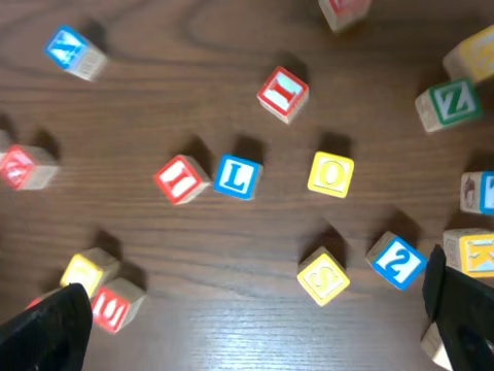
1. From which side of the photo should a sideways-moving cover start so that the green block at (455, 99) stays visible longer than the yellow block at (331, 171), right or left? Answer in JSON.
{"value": "left"}
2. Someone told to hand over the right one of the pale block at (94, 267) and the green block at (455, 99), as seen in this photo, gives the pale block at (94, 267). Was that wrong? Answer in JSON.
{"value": "yes"}
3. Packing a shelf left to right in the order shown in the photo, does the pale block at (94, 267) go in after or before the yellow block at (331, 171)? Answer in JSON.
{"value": "before"}
